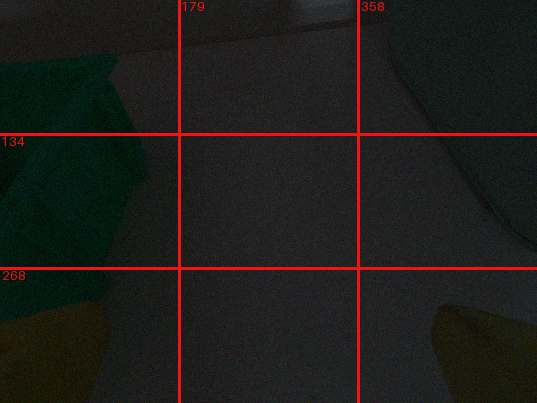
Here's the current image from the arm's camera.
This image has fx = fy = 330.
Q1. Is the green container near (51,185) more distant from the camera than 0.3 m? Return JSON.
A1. {"estimate": false}

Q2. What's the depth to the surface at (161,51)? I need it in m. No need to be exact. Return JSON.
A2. {"estimate_m": 0.38}

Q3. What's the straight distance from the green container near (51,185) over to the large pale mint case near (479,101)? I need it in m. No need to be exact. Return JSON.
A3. {"estimate_m": 0.23}

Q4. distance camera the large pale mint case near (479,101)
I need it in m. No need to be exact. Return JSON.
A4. {"estimate_m": 0.19}

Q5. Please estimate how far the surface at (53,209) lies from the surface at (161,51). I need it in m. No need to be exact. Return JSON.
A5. {"estimate_m": 0.30}

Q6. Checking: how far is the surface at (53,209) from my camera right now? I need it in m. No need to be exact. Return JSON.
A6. {"estimate_m": 0.14}

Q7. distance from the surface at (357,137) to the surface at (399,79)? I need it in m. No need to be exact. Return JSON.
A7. {"estimate_m": 0.09}

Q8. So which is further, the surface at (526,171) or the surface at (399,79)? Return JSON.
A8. {"estimate": "surface at (399,79)"}

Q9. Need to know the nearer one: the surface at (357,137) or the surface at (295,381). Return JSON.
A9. {"estimate": "surface at (295,381)"}

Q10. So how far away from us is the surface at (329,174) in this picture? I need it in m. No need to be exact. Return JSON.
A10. {"estimate_m": 0.23}

